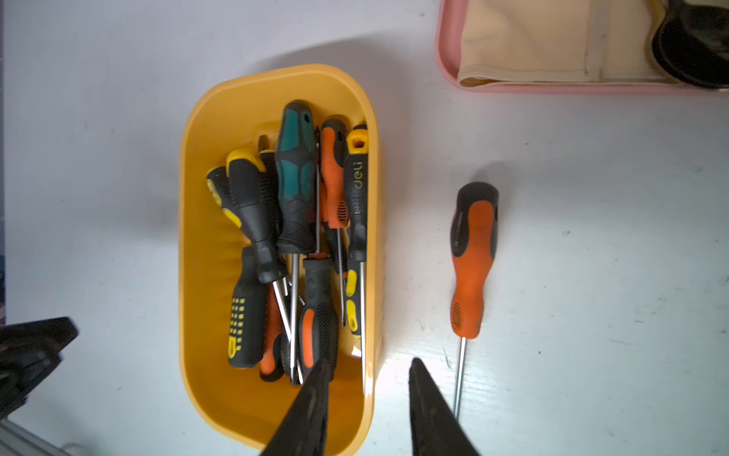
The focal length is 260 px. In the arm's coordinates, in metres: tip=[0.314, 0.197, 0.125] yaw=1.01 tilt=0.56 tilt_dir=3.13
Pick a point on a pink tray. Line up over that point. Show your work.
Pink tray: pixel (452, 18)
Where the gripper would land: (411, 294)
Offset right in the picture ≈ 0.031 m
Offset up in the picture ≈ 0.198 m
Picture right, in the arm's axes = (cos(yaw), sin(yaw)) = (cos(1.01), sin(1.01)) = (0.532, 0.847)
Picture up, in the arm's axes = (-sin(yaw), cos(yaw)) = (-0.847, 0.532)
Move = offset right × picture right + offset up × picture up = 0.031 × (0.532, 0.847) + 0.198 × (-0.847, 0.532) = (-0.151, 0.132) m
Target = tip + move = (0.314, 0.197) + (-0.151, 0.132) = (0.163, 0.329) m
Distance to move = √((-0.151)² + 0.132²) = 0.201 m
Lined up to begin with (within 0.02 m)? 0.201 ≥ 0.02, so no
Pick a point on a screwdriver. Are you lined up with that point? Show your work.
Screwdriver: pixel (294, 154)
Where the gripper would land: (411, 294)
Offset right in the picture ≈ -0.078 m
Offset up in the picture ≈ 0.100 m
Picture right, in the arm's axes = (cos(yaw), sin(yaw)) = (cos(1.01), sin(1.01)) = (0.532, 0.847)
Picture up, in the arm's axes = (-sin(yaw), cos(yaw)) = (-0.847, 0.532)
Move = offset right × picture right + offset up × picture up = -0.078 × (0.532, 0.847) + 0.100 × (-0.847, 0.532) = (-0.126, -0.013) m
Target = tip + move = (0.314, 0.197) + (-0.126, -0.013) = (0.188, 0.184) m
Distance to move = √((-0.126)² + (-0.013)²) = 0.127 m
Lined up (within 0.02 m)? 0.127 ≥ 0.02, so no
